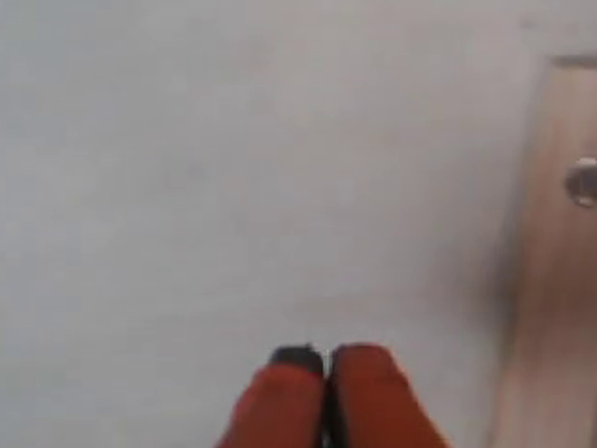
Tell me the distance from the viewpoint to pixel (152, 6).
The camera is 14.2 centimetres from pixel (152, 6).
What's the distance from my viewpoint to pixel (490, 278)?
That's 15.8 centimetres.
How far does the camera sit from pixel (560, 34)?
It's 14.5 centimetres away.
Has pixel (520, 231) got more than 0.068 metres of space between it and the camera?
Yes.
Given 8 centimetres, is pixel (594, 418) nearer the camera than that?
No.
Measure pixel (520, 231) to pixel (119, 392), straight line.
It comes to 7.3 centimetres.
